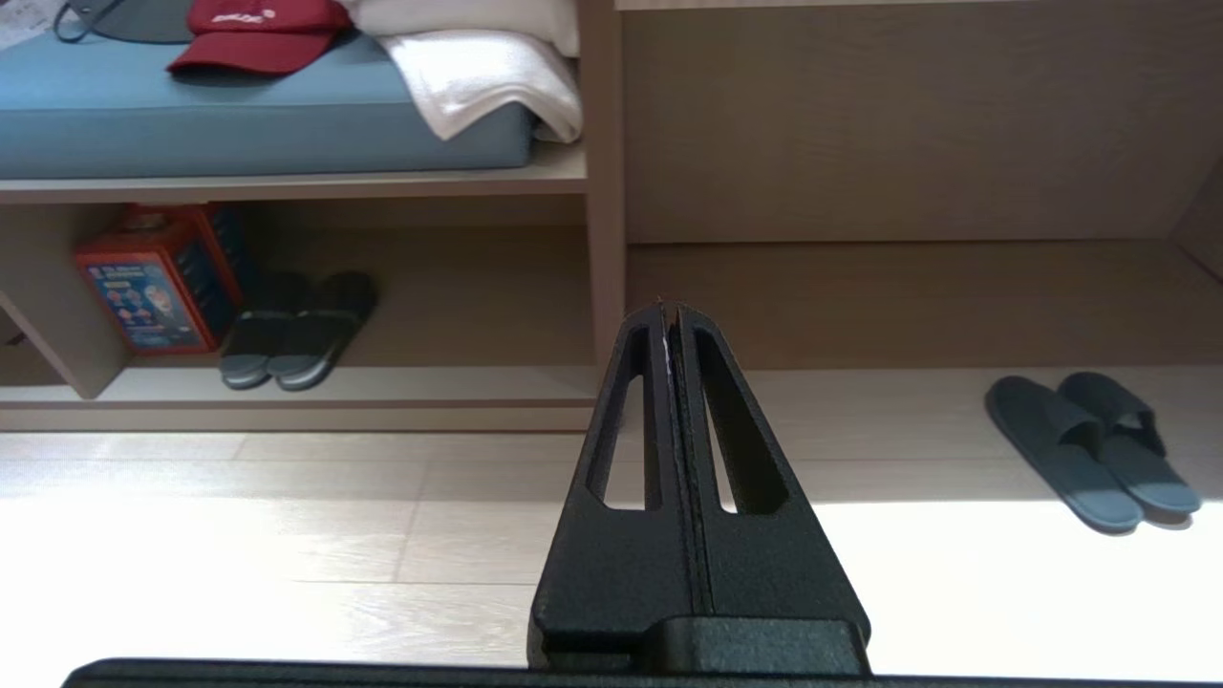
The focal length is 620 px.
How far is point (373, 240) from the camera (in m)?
1.266
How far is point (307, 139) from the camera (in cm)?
69.4
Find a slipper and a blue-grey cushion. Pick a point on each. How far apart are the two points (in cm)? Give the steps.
Slipper: pixel (1055, 433), depth ≈ 88.5 cm
Blue-grey cushion: pixel (103, 118), depth ≈ 68.4 cm
Difference across the image ≈ 125.8 cm
Depth difference = 88.5 − 68.4 = 20.1 cm
Straight-line distance = √(difference across the image² + depth difference²) = √(125.8² + 20.1²) = 127.4 cm
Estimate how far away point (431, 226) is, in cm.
129.9
